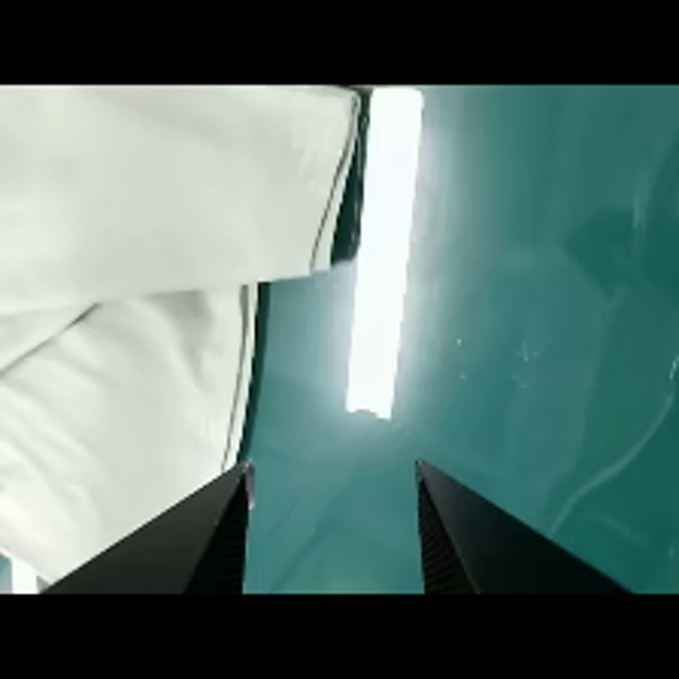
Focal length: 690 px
Which one's further back, the spot at pixel [225, 477] or the spot at pixel [347, 259]?
=> spot at pixel [347, 259]
Is the spot at pixel [453, 513] nearer than 3 in to the camera or not? Return a boolean.
=> False
depth from camera for the spot at pixel [553, 547]
Report lengths in inches. Just the number.
=> 4.7
What distance is the spot at pixel [213, 498] from the camera at, in inches? Just the number.
=> 5.6
Find out if the spot at pixel [204, 574] is farther than 2.1 in from the camera
Return a boolean.
=> True
What's the depth to the spot at pixel [492, 538], in inches? Just the number.
=> 4.8
Length of the straight line joining the spot at pixel [225, 477] and the spot at pixel [453, 513], in inches? Just the number.
=> 2.0
Measure how far the spot at pixel [204, 574] and the spot at pixel [553, 547] are from each other. Report lengths in inches. Just the number.
=> 2.4
